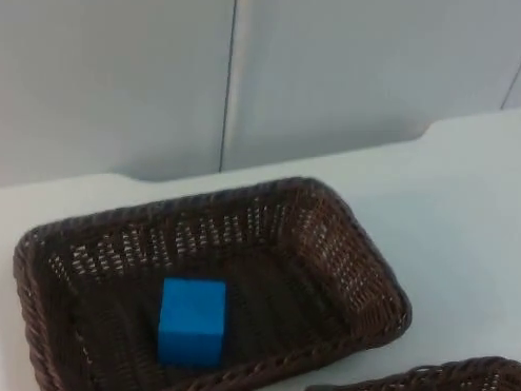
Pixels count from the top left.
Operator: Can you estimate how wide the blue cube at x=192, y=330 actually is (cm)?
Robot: 4.9
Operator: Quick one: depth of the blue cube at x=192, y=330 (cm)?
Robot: 48.7
